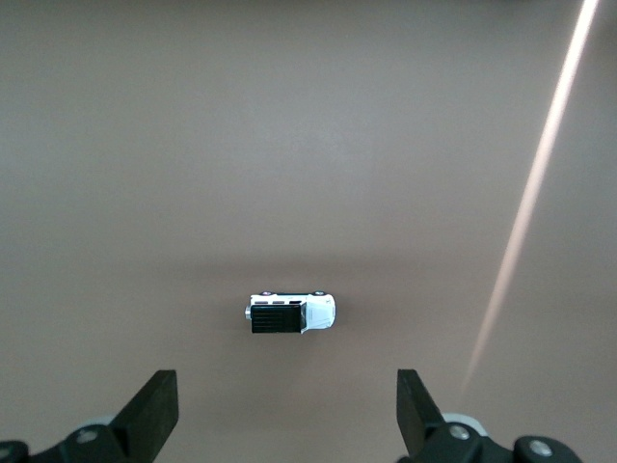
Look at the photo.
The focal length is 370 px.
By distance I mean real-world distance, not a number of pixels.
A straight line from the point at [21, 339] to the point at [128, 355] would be 16.7 cm long.
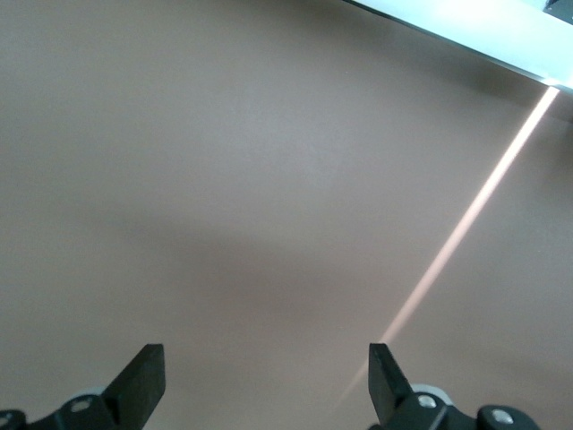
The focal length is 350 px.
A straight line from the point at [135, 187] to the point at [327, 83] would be 36.3 cm long.
